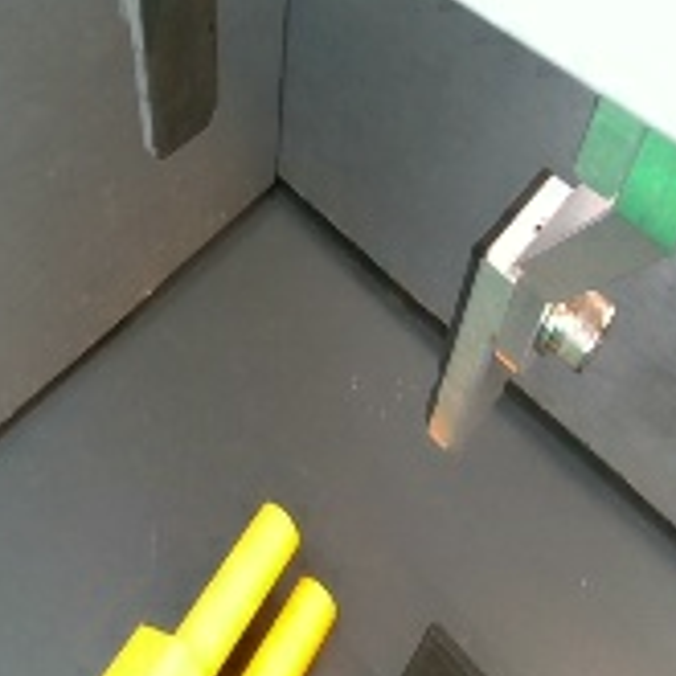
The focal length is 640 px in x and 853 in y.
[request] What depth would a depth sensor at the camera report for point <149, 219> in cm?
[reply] 35.6 centimetres
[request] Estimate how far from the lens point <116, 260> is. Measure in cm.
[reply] 34.5 centimetres
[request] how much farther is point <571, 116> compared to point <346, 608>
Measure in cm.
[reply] 5.0 centimetres
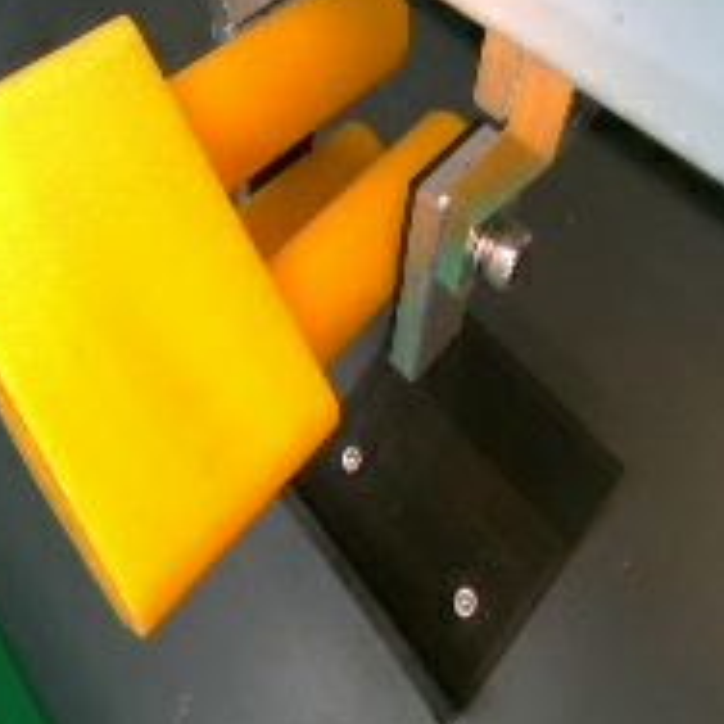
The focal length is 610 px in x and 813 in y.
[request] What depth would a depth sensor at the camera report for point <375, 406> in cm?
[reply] 31.7 centimetres
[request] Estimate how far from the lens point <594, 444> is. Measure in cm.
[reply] 26.1 centimetres
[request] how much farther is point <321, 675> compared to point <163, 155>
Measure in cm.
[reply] 19.8 centimetres
